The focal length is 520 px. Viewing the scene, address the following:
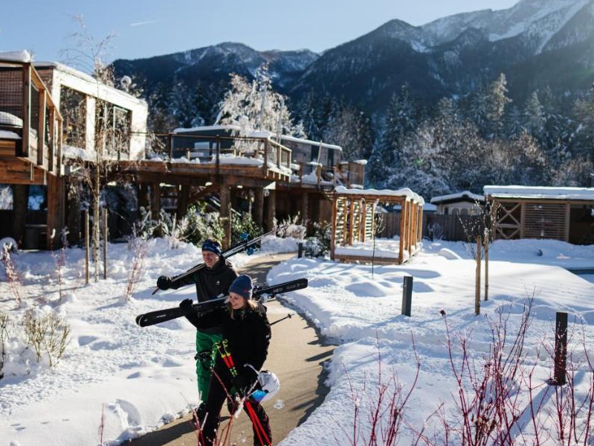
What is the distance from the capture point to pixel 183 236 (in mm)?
17782

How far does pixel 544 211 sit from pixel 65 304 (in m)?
25.0

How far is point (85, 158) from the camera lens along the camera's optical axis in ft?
53.6

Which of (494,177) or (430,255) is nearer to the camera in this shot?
(430,255)

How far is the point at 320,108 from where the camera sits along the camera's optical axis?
63.4m

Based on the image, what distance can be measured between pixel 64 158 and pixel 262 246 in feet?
28.7

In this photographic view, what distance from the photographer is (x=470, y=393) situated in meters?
5.40

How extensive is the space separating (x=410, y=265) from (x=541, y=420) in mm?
11614

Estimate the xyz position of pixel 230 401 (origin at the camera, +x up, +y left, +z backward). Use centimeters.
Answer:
(-140, 53, -404)

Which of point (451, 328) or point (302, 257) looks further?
point (302, 257)

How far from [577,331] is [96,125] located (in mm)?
16487

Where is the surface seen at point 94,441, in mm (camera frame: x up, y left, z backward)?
(-1807, 1684, -4250)

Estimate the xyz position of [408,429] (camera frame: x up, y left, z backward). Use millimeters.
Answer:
(-1794, -970, -4517)

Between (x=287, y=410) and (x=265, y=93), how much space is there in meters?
37.2

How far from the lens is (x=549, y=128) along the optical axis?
5725 centimetres

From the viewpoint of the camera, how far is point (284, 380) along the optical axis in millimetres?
5999

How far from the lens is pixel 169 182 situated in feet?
65.5

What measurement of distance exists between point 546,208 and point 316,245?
15100 millimetres

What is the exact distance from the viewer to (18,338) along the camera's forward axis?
19.5 ft

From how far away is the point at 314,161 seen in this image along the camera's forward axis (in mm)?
40037

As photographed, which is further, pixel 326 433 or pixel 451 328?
pixel 451 328

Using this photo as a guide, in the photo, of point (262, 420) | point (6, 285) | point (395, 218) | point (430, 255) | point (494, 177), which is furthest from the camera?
point (494, 177)

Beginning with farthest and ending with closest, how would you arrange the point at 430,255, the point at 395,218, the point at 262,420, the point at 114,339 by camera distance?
1. the point at 395,218
2. the point at 430,255
3. the point at 114,339
4. the point at 262,420
